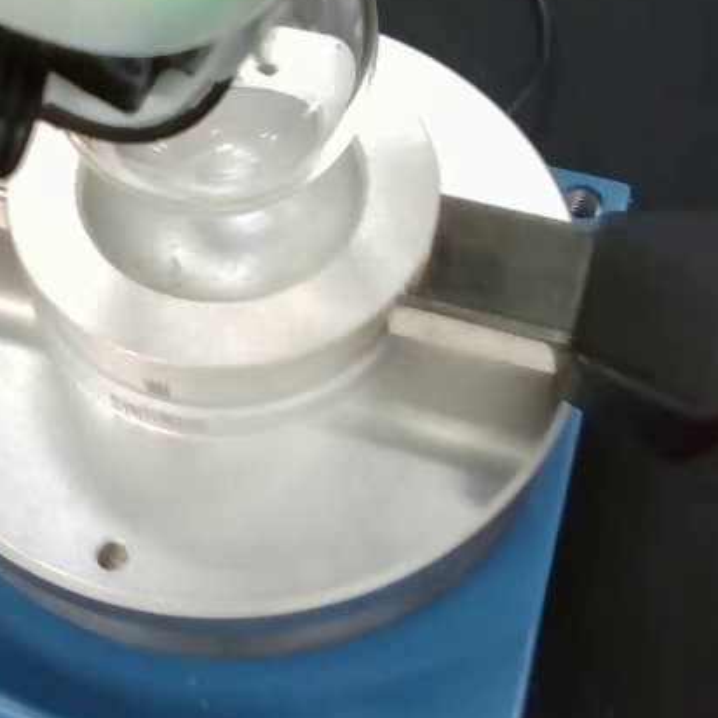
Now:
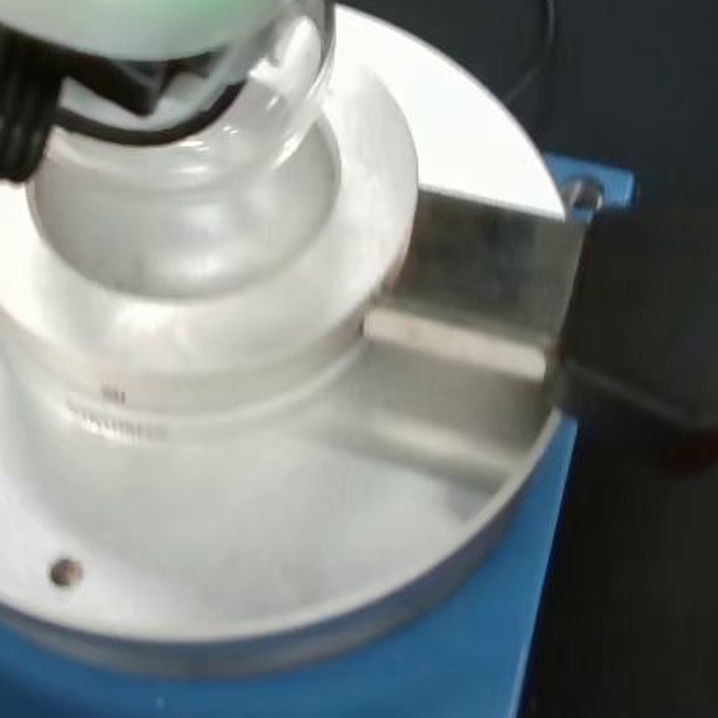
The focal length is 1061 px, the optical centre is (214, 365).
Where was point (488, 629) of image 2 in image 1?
[502, 612]
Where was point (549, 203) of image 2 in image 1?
[556, 210]
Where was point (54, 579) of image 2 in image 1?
[100, 562]
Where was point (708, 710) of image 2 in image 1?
[706, 693]
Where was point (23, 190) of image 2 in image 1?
[73, 197]
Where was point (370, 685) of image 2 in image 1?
[391, 664]
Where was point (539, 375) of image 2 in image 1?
[551, 370]
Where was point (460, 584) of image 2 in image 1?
[475, 569]
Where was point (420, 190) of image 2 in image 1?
[442, 199]
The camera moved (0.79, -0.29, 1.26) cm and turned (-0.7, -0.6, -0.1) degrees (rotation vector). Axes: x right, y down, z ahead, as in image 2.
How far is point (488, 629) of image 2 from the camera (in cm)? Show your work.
In image 1: (502, 612)
Lens distortion: small
With the camera's turn undone = (502, 612) rotated by (0.7, 0.6, 0.1) degrees = (513, 600)
Parallax in y = 600 - 629 = -29 px
Pixels from centre = 600 - 365 = 235 px
Depth = (focal length × move down - pixels from centre × move ahead) / parallax = (1061 × (-0.29) - 235 × 1.26) / (-29) = (-307.69 - 296.1) / (-29) = -603.79 / (-29) = 20.8 cm
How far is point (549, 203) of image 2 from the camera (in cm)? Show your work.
In image 1: (556, 210)
Lens distortion: small
With the camera's turn undone = (556, 210) rotated by (0.7, 0.6, 0.1) degrees = (569, 197)
Parallax in x = 569 - 549 = 20 px
Pixels from centre = 569 - 214 = 355 px
Depth = (focal length × move right - pixels from centre × move ahead) / parallax = (1061 × 0.79 - 355 × 1.26) / 20 = (838.19 - 447.3) / 20 = 390.89 / 20 = 19.5 cm
